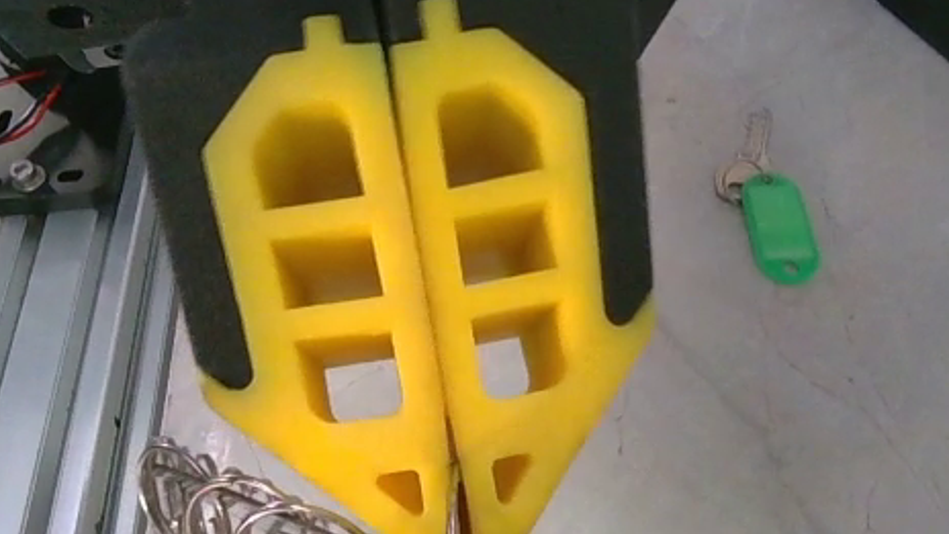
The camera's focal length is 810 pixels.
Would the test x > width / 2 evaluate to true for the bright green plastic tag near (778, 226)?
yes

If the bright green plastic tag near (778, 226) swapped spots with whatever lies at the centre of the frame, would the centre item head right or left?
right

